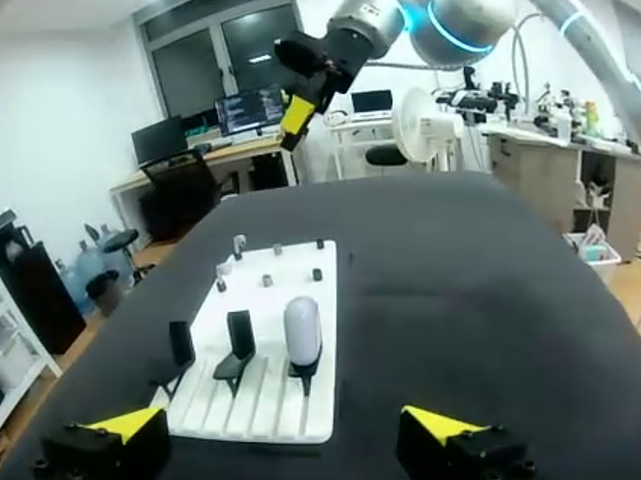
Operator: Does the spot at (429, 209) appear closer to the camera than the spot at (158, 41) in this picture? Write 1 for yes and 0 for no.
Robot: 1
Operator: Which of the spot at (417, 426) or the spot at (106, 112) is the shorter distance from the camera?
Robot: the spot at (417, 426)
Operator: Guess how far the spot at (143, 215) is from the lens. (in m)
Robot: about 2.78 m
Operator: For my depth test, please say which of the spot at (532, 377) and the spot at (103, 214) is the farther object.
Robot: the spot at (103, 214)
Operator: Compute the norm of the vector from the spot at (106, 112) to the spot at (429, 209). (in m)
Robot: about 3.05 m
